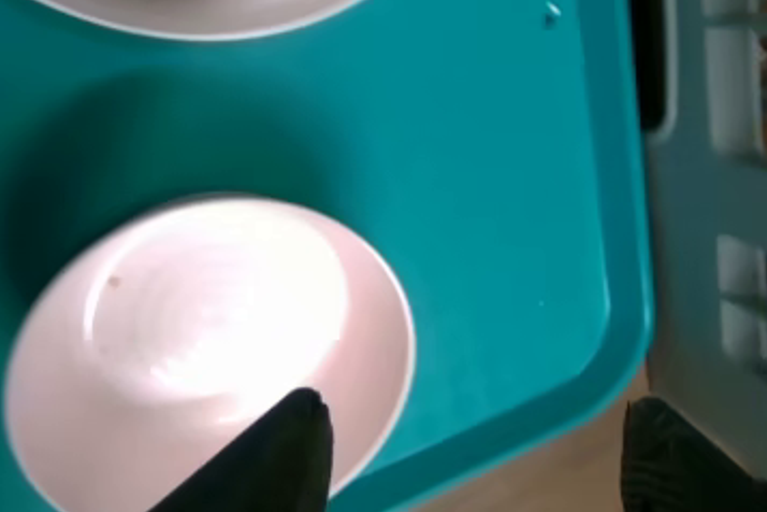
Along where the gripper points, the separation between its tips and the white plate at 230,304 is 136 millimetres.
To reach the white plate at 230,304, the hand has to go left.
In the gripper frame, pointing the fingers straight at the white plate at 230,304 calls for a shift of 90 millimetres to the left and 80 millimetres down.
